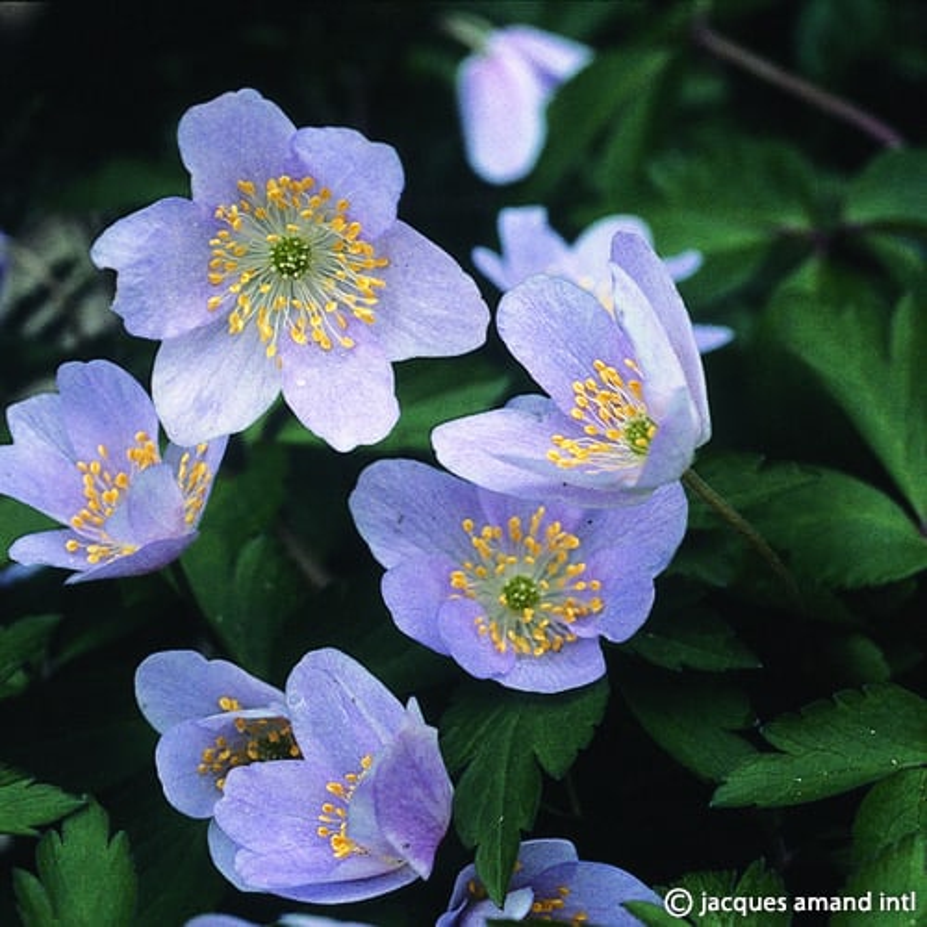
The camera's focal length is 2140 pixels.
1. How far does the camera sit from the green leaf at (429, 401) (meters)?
The depth is 0.230 m.
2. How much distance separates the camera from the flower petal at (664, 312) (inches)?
It's 7.8 in away.
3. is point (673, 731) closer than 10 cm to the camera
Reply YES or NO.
NO
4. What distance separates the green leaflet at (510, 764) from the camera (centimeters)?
It's about 19.8 cm away.
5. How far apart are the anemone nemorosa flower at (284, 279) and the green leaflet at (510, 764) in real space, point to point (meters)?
0.058 m or so.
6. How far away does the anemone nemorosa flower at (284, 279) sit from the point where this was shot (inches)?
Looks like 8.7 in.
